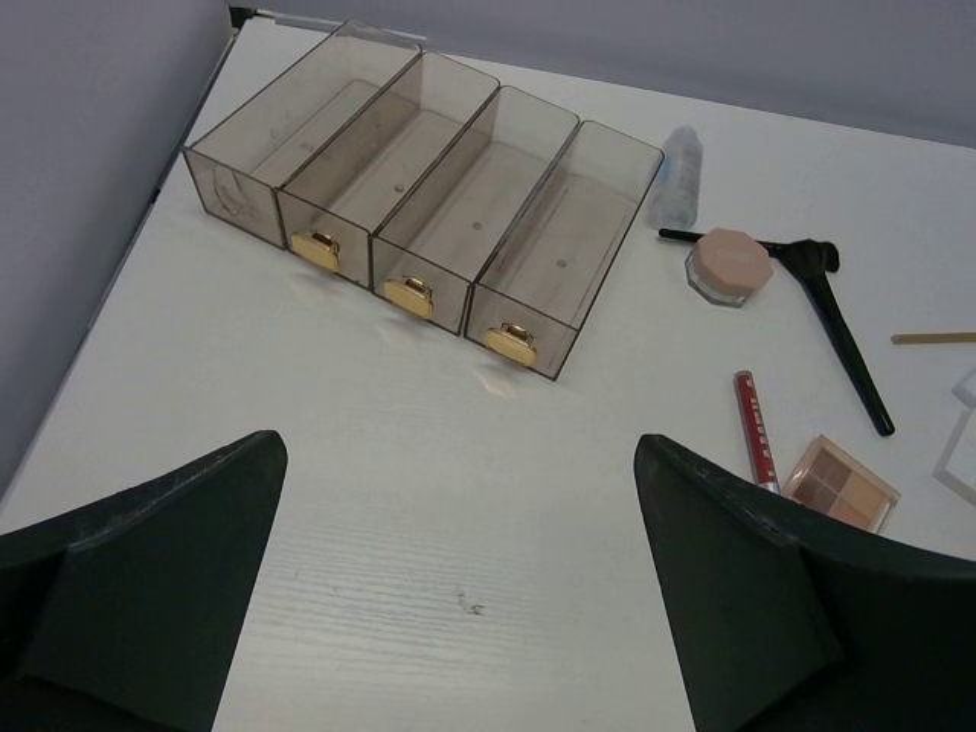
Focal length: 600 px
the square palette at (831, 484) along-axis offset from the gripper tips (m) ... 0.129
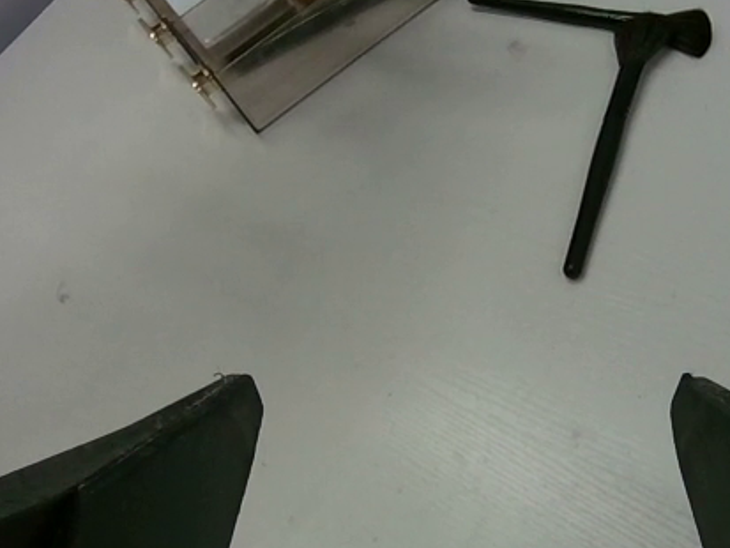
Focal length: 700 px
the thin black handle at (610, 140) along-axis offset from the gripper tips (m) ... 0.253
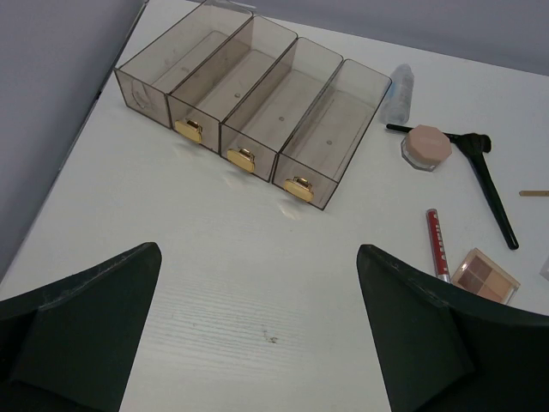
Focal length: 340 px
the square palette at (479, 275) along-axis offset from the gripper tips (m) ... 0.121
